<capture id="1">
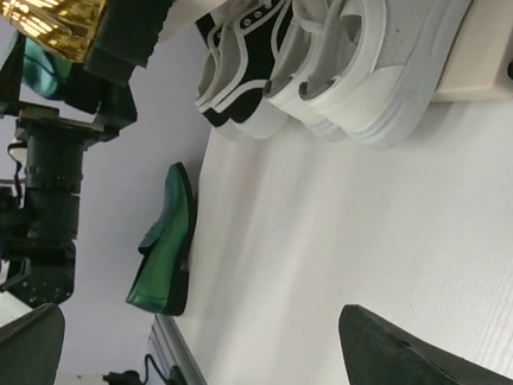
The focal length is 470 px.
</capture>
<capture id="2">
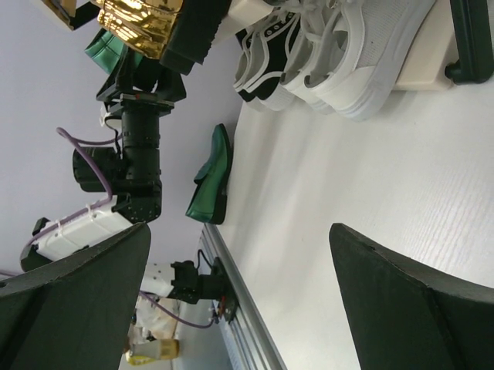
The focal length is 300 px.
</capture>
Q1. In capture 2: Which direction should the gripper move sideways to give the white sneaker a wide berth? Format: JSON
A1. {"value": "left"}

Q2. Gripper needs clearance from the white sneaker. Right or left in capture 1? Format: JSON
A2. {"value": "left"}

